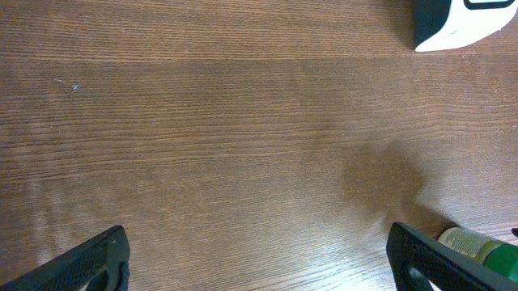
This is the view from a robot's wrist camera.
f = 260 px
how far to the bottle near (495, 254) from the fingertips
Reply in plain English.

Measured from the fingertips, the bottle near (495, 254) is 32.0cm away.

